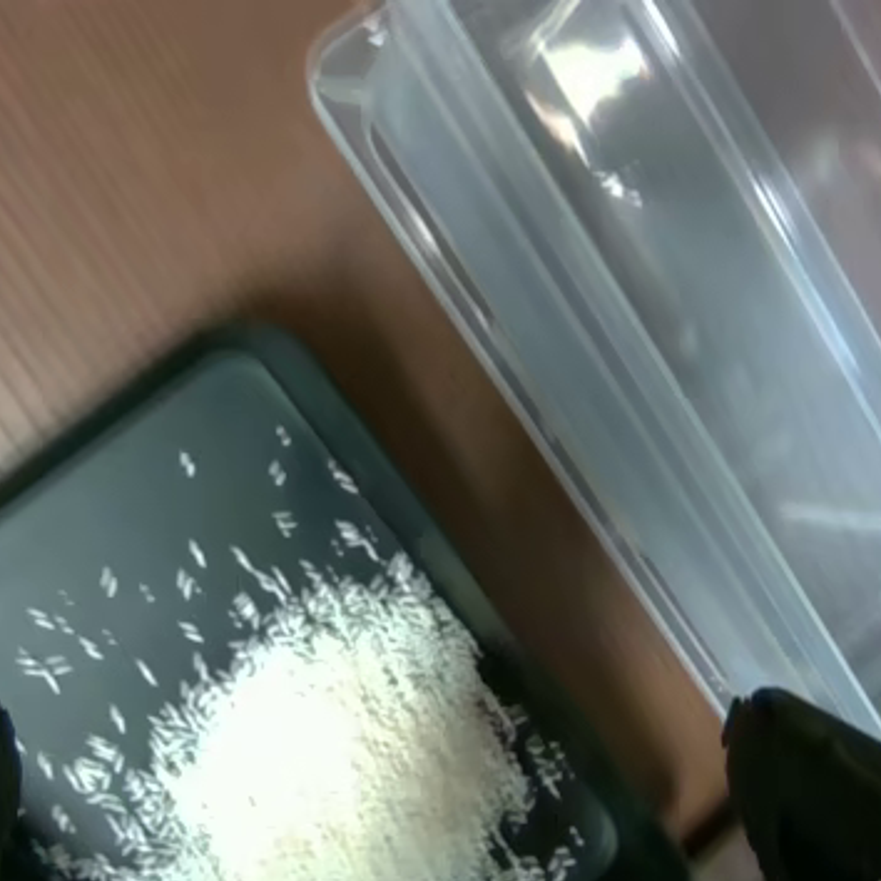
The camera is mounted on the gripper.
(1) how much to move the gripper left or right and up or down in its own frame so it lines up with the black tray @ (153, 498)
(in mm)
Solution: left by 72 millimetres, then down by 63 millimetres
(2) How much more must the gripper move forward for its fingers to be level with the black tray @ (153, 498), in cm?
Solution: 16.7 centimetres
